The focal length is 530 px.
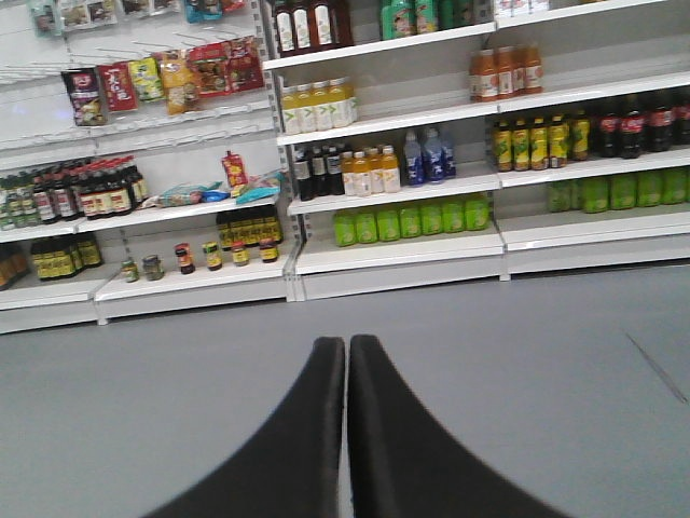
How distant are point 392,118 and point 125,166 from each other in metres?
1.228

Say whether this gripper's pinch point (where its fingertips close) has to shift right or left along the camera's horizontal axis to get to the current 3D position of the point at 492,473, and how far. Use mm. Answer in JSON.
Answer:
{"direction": "right", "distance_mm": 19}

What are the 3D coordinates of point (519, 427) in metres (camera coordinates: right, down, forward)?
(0.453, 0.481, 1.397)

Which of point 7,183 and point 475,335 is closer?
point 475,335

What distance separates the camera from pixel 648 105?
7.082 feet

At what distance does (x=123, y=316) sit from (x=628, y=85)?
2302mm

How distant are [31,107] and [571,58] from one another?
7.958 ft

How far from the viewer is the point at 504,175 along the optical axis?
7.129 feet

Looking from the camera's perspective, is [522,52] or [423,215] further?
[423,215]

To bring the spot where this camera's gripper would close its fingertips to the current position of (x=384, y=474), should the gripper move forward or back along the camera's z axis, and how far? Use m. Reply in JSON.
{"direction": "back", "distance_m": 0.053}

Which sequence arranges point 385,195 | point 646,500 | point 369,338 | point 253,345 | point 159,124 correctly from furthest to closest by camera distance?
point 159,124
point 385,195
point 253,345
point 646,500
point 369,338

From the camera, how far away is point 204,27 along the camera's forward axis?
2329 millimetres

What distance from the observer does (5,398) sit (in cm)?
195.2

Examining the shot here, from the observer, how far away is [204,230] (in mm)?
2639

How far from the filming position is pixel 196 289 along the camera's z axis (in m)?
2.338

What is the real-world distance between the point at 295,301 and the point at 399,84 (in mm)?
1047

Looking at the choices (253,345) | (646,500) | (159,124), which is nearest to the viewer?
(646,500)

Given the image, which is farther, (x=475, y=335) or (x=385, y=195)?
(x=385, y=195)

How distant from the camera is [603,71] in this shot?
2.228m

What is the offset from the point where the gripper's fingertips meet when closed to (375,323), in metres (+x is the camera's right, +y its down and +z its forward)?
(0.117, 0.275, 1.910)

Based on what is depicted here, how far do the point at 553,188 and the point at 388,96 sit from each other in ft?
2.718

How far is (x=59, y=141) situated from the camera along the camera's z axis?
100.68 inches

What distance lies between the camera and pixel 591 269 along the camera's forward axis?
2159 mm

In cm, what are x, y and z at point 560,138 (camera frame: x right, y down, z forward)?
(84.5, -41.2, 210.4)

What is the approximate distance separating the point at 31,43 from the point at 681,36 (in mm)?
2762

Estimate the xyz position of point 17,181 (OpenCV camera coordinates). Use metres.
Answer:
(-1.511, -0.285, 2.479)

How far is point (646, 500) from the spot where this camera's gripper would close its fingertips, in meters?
1.304
